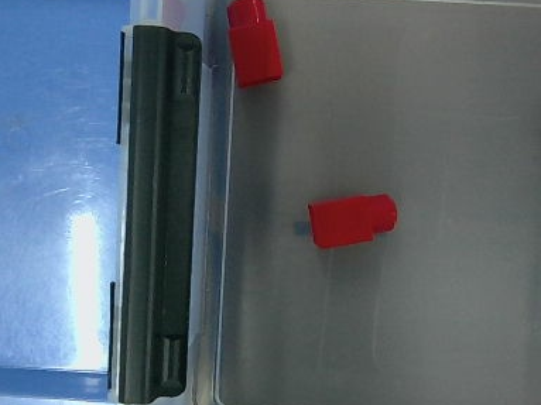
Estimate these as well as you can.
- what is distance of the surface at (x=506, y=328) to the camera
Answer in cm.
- I'd say 48.8 cm.
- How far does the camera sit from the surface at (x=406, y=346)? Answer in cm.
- Somewhere near 48.6 cm.
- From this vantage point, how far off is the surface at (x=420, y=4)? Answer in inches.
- Around 18.5 in.
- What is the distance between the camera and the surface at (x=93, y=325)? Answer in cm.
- Roughly 48.1 cm.
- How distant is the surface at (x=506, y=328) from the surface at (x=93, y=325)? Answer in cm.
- approx 30.4 cm
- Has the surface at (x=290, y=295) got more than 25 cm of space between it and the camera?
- Yes
